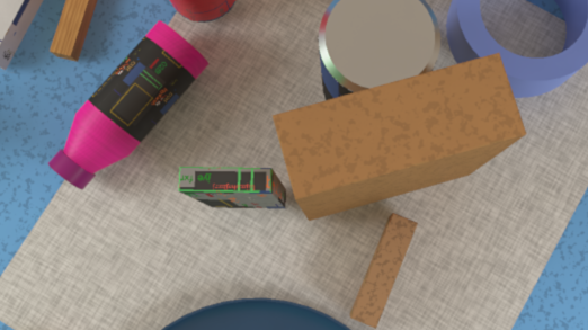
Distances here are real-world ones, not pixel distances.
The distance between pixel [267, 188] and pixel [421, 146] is 9.8 cm.
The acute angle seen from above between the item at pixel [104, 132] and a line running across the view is 50°.
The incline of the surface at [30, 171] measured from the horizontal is 0°.
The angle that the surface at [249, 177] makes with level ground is 0°.
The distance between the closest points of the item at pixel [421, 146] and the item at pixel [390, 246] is 1.3 cm.
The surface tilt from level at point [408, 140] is 0°.
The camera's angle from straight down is 9°.
